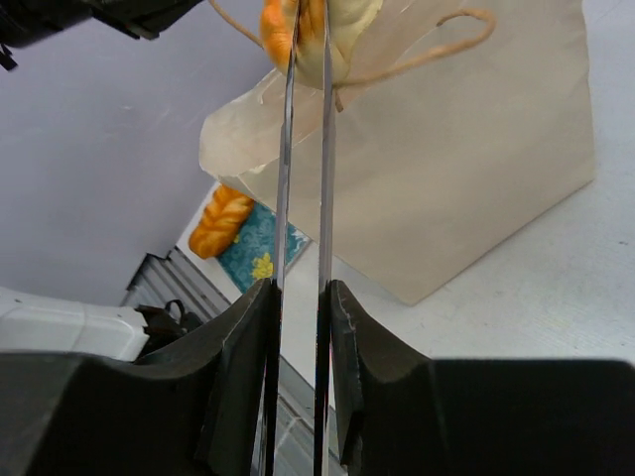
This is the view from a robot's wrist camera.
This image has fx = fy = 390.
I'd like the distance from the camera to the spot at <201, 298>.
approx. 75.4 centimetres
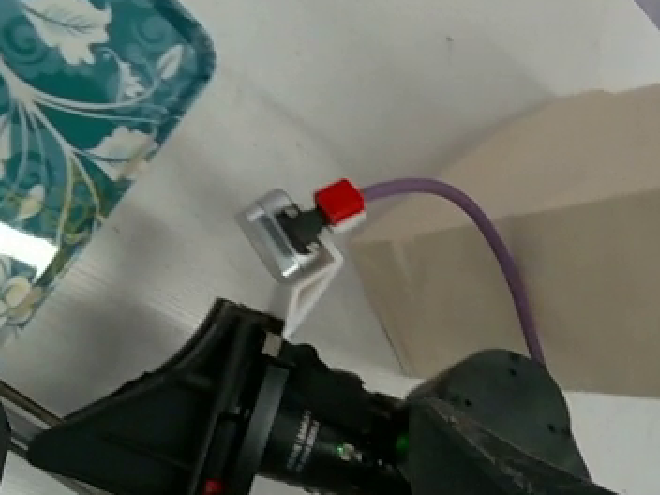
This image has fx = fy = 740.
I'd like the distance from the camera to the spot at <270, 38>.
approx. 51.7 centimetres
